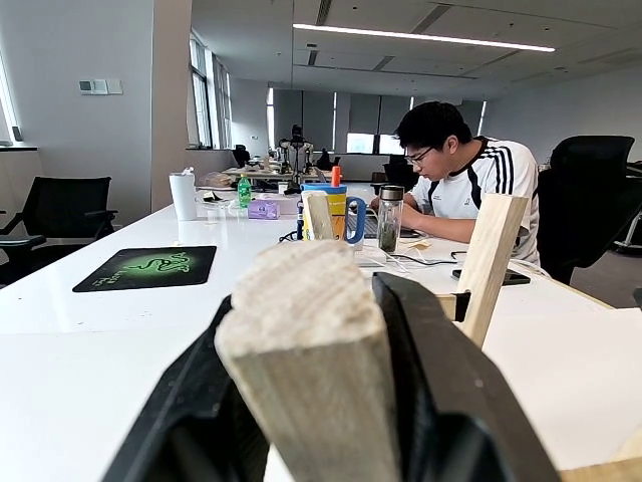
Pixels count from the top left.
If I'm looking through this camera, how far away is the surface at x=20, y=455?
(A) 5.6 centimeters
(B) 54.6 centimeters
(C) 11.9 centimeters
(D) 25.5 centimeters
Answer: D
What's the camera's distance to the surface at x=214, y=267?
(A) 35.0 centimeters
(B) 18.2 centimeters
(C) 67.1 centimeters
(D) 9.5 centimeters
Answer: C
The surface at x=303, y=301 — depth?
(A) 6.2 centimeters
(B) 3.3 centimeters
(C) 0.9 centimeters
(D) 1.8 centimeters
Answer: A
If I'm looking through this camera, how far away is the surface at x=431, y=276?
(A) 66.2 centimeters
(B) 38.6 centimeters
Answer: A
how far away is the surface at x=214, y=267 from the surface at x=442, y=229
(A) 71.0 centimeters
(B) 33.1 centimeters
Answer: A
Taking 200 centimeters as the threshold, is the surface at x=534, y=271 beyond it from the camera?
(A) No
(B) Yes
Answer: A
